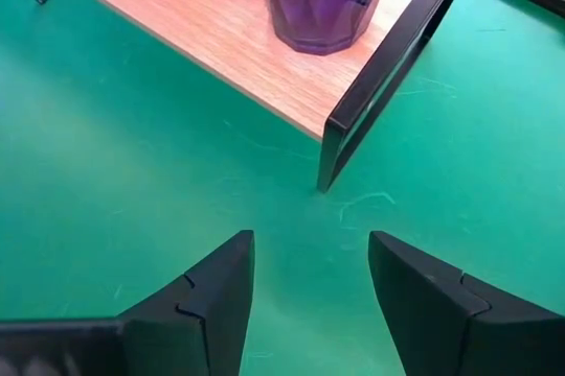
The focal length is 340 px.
fingertip approach offset of the purple tumbler seen at (318,25) (inches) = 4
Wrist camera up/down from the gripper axis toward the purple tumbler seen at (318,25) = up
